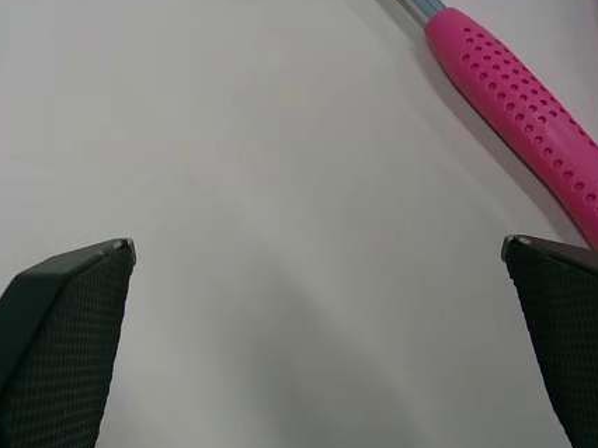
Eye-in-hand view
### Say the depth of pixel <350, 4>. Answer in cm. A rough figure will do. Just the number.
22

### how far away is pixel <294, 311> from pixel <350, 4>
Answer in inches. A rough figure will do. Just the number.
5

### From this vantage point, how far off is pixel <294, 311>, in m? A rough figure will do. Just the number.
0.16

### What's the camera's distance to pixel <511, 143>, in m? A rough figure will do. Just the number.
0.18

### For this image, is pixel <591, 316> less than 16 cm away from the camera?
Yes

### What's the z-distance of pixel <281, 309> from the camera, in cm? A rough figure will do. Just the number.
16

